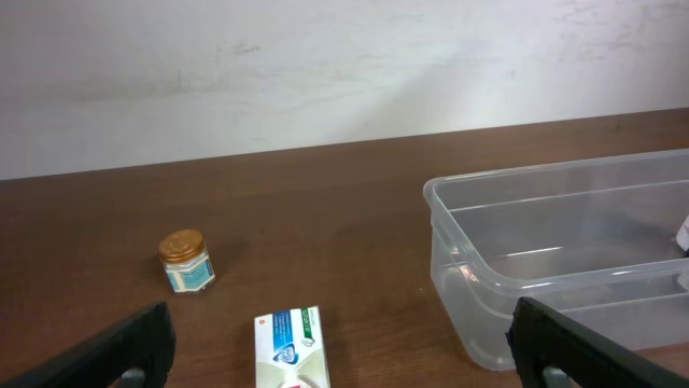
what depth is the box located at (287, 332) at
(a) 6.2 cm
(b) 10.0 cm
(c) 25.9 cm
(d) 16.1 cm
c
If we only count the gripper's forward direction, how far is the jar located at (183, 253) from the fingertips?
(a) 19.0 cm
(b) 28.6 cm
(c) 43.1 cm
a
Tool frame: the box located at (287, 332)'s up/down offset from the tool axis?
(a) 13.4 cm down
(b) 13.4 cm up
a
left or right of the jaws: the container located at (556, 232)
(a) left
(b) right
b
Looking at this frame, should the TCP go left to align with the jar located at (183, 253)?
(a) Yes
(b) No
a
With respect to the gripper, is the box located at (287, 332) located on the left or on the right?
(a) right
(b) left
b
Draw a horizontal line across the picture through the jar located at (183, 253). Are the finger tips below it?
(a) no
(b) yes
b
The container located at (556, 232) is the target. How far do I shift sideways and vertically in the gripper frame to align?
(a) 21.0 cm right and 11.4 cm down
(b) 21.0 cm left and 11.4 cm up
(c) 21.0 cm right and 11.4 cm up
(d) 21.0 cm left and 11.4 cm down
a
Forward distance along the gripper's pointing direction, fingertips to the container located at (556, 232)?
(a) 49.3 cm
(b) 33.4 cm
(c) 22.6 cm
c
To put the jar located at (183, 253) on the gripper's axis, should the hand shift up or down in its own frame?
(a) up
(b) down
b
